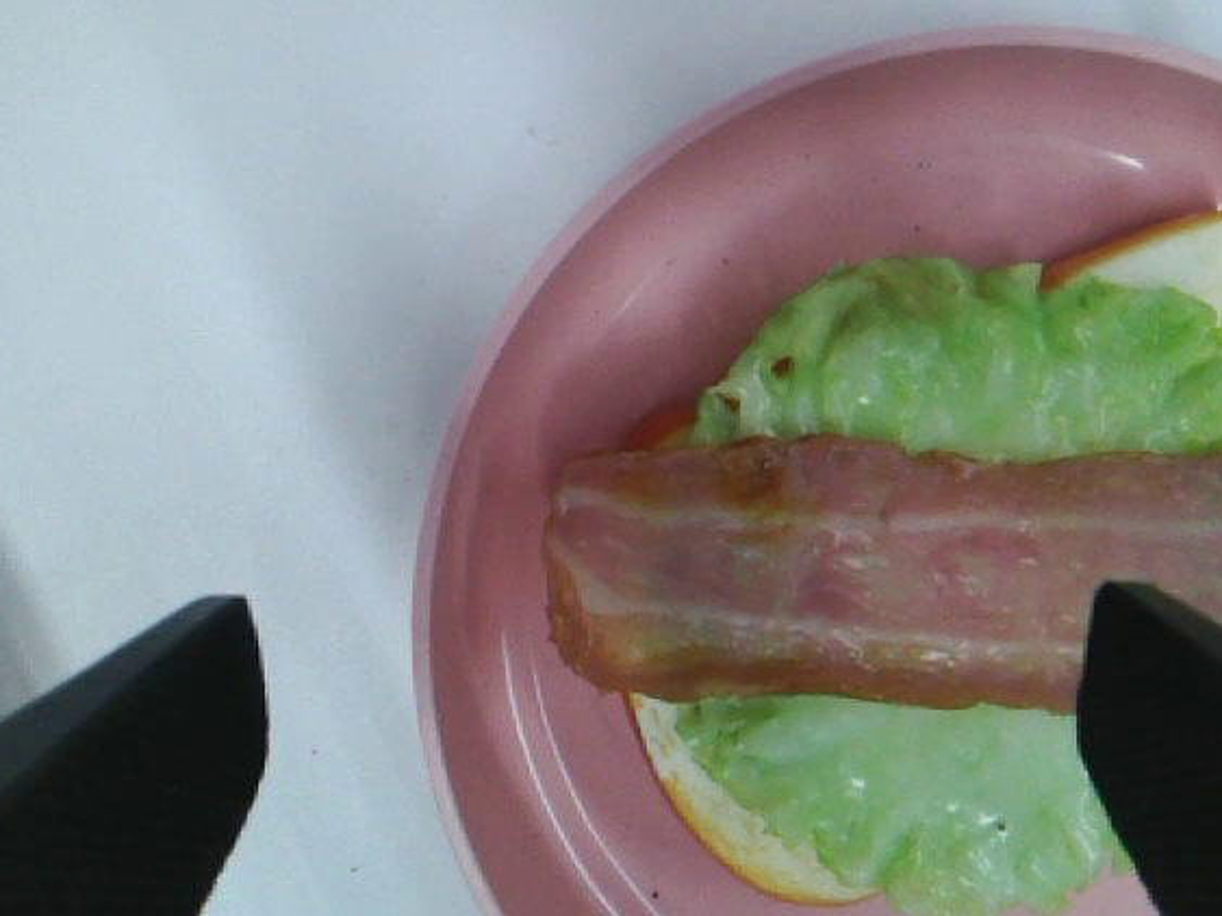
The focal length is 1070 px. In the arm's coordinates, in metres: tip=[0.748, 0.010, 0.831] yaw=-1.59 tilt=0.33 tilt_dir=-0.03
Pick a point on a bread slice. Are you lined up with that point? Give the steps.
Bread slice: pixel (1205, 257)
Spot straight below the gripper: (663, 557)
Error right in the picture ≈ 0.094 m
Error up in the picture ≈ 0.053 m
Picture right, in the arm's axes = (cos(yaw), sin(yaw)) = (cos(-1.59), sin(-1.59)) = (-0.019, -1.000)
Picture up, in the arm's axes = (-sin(yaw), cos(yaw)) = (1.000, -0.019)
Move = error right × picture right + error up × picture up = 0.094 × (-0.019, -1.000) + 0.053 × (1.000, -0.019) = (0.051, -0.095) m
Target = tip + move = (0.748, 0.010) + (0.051, -0.095) = (0.799, -0.085) m
Distance to move = √(0.051² + (-0.095)²) = 0.108 m
Lined up (within 0.02 m)? 0.108 ≥ 0.02, so no
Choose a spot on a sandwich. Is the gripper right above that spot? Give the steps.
Sandwich: pixel (830, 582)
Spot straight below the gripper: (663, 557)
Error right in the picture ≈ 0.028 m
Error up in the picture ≈ -0.003 m
Picture right, in the arm's axes = (cos(yaw), sin(yaw)) = (cos(-1.59), sin(-1.59)) = (-0.019, -1.000)
Picture up, in the arm's axes = (-sin(yaw), cos(yaw)) = (1.000, -0.019)
Move = error right × picture right + error up × picture up = 0.028 × (-0.019, -1.000) + (-0.003) × (1.000, -0.019) = (-0.004, -0.028) m
Target = tip + move = (0.748, 0.010) + (-0.004, -0.028) = (0.744, -0.018) m
Distance to move = √((-0.004)² + (-0.028)²) = 0.028 m
Lined up (within 0.02 m)? 0.028 ≥ 0.02, so no
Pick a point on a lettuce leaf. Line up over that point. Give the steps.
Lettuce leaf: pixel (969, 812)
Spot straight below the gripper: (663, 557)
Error right in the picture ≈ 0.053 m
Error up in the picture ≈ -0.043 m
Picture right, in the arm's axes = (cos(yaw), sin(yaw)) = (cos(-1.59), sin(-1.59)) = (-0.019, -1.000)
Picture up, in the arm's axes = (-sin(yaw), cos(yaw)) = (1.000, -0.019)
Move = error right × picture right + error up × picture up = 0.053 × (-0.019, -1.000) + (-0.043) × (1.000, -0.019) = (-0.044, -0.052) m
Target = tip + move = (0.748, 0.010) + (-0.044, -0.052) = (0.704, -0.042) m
Distance to move = √((-0.044)² + (-0.052)²) = 0.068 m
Already lined up (within 0.02 m)? 0.068 ≥ 0.02, so no
